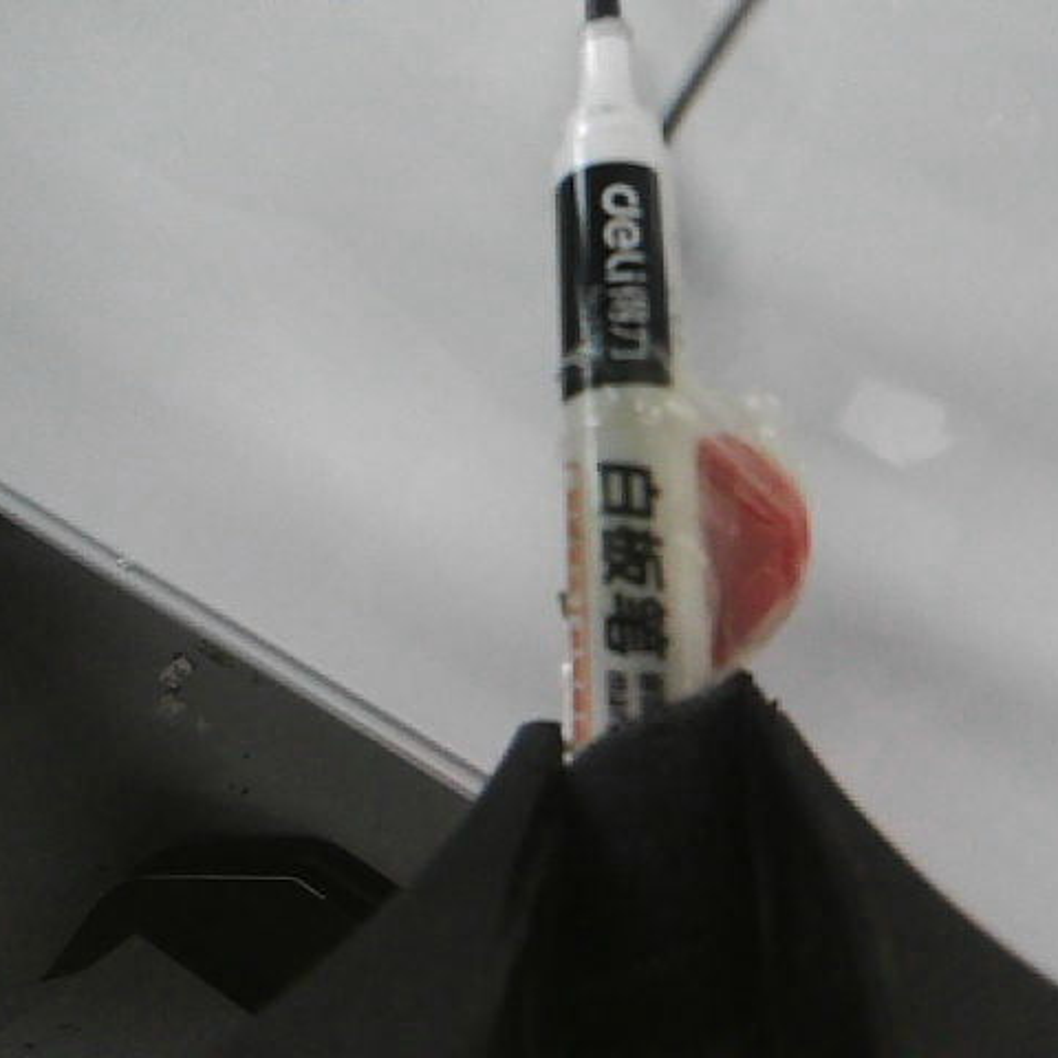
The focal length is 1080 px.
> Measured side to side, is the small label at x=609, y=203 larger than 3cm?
No.
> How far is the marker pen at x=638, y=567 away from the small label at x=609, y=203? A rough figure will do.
About 4cm apart.
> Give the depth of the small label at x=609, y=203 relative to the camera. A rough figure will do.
The depth is 12cm.
